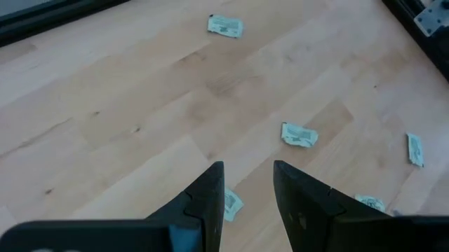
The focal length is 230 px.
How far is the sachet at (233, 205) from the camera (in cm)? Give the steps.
Real span ≈ 3.4 cm
Edge pixels: (233, 220), (234, 192)
Apparent span = √((234 − 233)² + (220 − 192)²) = 28 px
Distance = focal length × real span ÷ apparent span = 230 × 3.4 ÷ 28 = 27.9 cm
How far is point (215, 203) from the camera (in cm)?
7.4
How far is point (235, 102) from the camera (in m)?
0.326
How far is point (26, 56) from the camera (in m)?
0.261
